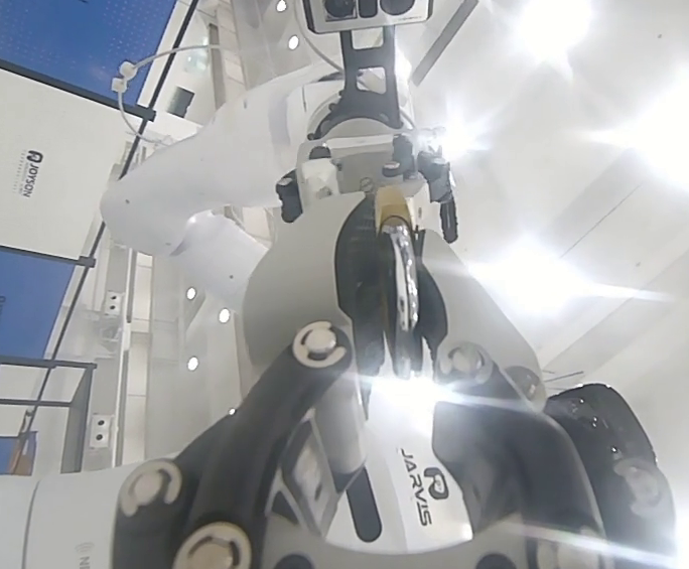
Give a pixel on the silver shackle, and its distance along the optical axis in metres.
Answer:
[403,296], 0.110 metres

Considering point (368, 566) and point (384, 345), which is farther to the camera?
point (384, 345)

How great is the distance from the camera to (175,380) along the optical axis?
248.01 inches

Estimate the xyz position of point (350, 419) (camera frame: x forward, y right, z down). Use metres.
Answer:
(0.096, 0.001, 0.026)

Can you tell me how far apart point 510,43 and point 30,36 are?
4436 mm

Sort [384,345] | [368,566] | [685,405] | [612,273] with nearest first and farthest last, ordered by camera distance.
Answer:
[368,566] → [384,345] → [685,405] → [612,273]

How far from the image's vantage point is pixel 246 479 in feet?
0.246

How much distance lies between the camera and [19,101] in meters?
3.005

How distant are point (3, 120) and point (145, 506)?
379.2cm

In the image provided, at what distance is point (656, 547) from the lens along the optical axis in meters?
0.062

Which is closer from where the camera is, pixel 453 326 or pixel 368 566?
pixel 368 566

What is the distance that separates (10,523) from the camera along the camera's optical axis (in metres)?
0.404

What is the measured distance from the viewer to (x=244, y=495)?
0.073 metres

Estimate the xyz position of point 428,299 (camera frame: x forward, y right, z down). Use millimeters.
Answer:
(111, 19, 3)

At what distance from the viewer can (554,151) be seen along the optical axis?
4649 millimetres

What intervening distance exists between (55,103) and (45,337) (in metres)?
2.380

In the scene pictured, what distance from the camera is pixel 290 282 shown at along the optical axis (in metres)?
0.113

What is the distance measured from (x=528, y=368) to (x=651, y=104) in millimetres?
5063
